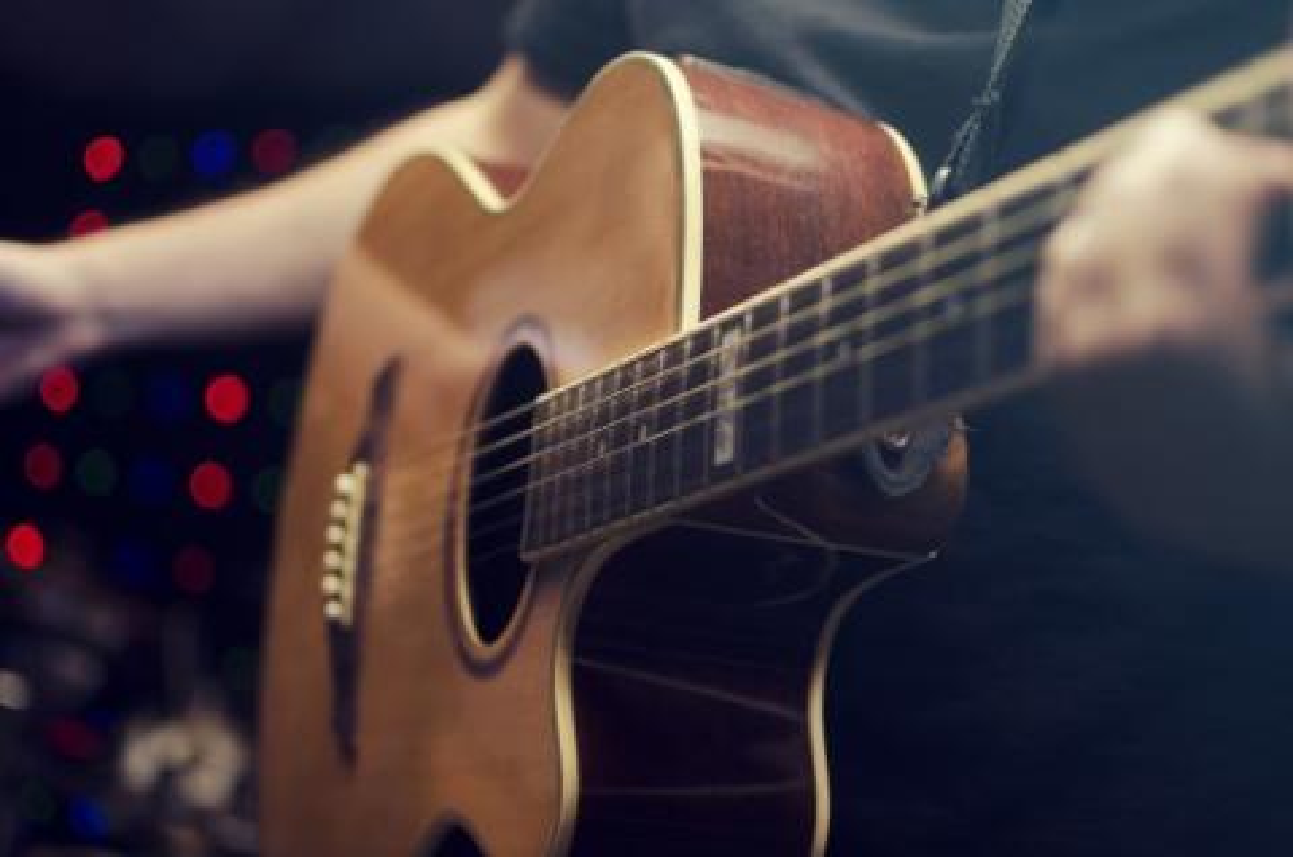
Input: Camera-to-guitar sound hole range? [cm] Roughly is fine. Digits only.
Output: 88
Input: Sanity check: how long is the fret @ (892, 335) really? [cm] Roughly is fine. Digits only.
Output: 5
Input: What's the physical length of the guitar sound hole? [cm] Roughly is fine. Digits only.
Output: 11
